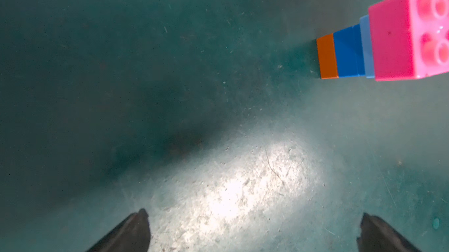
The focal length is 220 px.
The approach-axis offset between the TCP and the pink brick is two centimetres.
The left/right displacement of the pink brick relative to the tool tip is six centimetres to the right.
